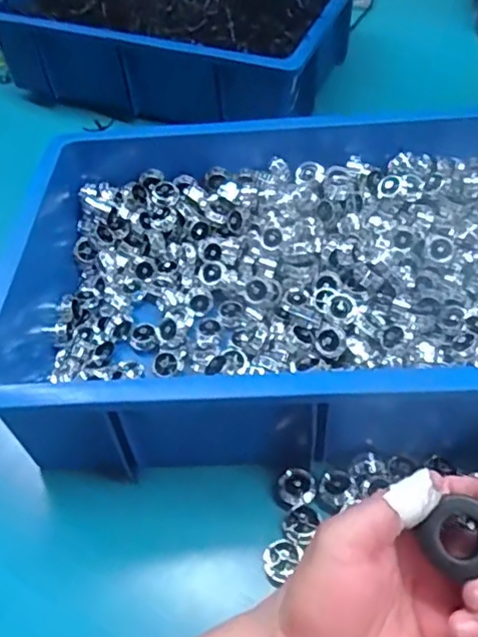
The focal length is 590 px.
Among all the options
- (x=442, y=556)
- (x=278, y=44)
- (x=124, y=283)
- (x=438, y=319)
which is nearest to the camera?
(x=442, y=556)

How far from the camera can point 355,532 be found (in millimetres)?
285

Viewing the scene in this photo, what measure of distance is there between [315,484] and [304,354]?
0.10 meters

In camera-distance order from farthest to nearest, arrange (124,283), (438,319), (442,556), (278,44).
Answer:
(278,44)
(124,283)
(438,319)
(442,556)

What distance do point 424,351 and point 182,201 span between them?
262mm

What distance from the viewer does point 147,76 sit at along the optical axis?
721mm

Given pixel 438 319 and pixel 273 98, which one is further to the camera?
pixel 273 98

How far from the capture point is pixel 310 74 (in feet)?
2.36

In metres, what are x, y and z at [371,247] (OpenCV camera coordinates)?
(0.114, -0.061, 0.510)

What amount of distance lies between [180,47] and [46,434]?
50.0 cm

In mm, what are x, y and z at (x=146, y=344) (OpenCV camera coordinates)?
(-77, 21, 496)

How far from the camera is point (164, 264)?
55.6 centimetres

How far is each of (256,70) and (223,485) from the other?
0.48 meters

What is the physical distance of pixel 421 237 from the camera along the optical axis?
0.54 m

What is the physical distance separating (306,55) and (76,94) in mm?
320

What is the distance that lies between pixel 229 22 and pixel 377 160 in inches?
10.91

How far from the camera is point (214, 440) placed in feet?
1.37

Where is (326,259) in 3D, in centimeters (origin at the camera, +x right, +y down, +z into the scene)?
(7.5, -5.0, 50.9)

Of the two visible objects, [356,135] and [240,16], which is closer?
[356,135]

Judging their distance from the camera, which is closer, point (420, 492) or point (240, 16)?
point (420, 492)

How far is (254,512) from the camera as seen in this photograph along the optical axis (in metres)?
0.46

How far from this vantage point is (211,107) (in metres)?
0.72

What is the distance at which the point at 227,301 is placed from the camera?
0.52 metres
